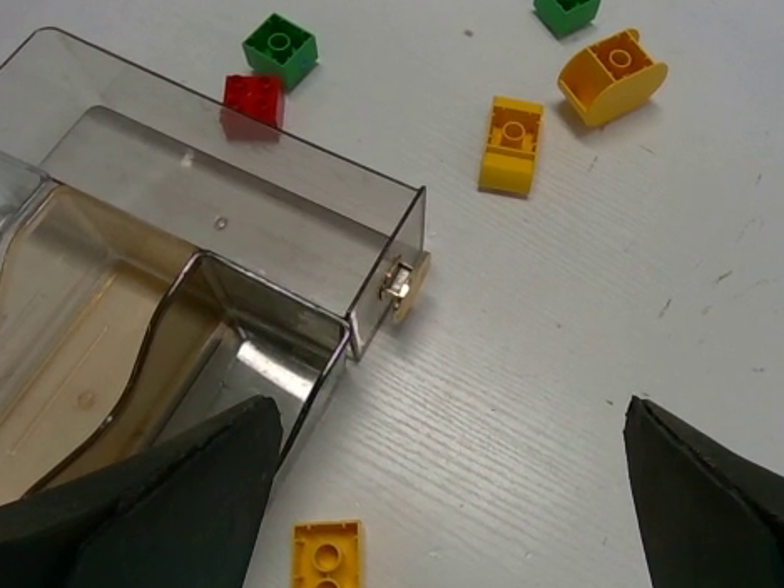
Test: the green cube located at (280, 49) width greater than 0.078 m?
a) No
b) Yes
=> a)
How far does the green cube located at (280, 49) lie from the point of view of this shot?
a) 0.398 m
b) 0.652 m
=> a)
